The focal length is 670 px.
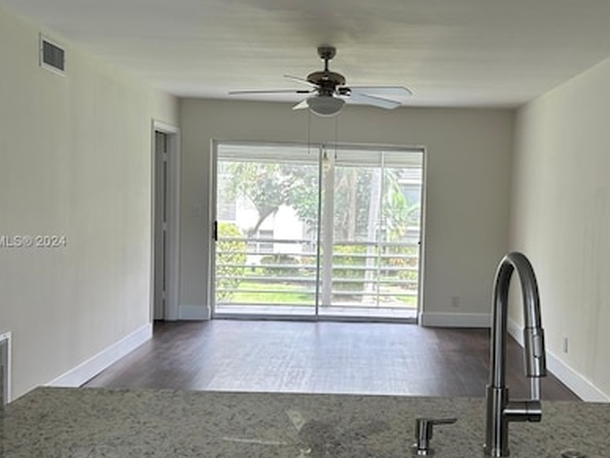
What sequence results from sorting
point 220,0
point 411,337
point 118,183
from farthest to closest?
point 411,337, point 118,183, point 220,0

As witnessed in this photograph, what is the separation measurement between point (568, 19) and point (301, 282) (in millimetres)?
4729

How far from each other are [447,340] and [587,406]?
5222mm

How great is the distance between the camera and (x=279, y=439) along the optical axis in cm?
128

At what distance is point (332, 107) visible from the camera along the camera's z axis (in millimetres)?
4288

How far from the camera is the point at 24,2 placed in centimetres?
360

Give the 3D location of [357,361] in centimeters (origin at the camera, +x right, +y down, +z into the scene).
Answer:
(45, 113, 568)

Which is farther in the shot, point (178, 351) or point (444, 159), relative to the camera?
point (444, 159)

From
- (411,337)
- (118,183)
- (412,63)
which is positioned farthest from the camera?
(411,337)

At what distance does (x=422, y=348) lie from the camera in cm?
624

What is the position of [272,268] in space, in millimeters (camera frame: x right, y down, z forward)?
(-349, 442, 7564)

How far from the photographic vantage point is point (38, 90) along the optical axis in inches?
165

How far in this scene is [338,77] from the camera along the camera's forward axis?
4.25m

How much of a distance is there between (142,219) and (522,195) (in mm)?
3702

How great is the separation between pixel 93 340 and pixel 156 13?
2664mm

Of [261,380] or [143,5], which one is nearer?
[143,5]

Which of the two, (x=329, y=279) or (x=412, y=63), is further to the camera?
(x=329, y=279)

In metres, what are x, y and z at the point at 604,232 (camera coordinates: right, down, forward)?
(1.99, 0.02, 4.29)

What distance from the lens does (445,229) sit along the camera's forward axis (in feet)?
23.9

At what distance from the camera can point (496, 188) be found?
7234mm

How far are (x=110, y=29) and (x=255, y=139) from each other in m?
3.26

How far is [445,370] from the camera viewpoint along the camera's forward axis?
5.46 metres

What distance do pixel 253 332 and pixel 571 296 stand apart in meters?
3.19
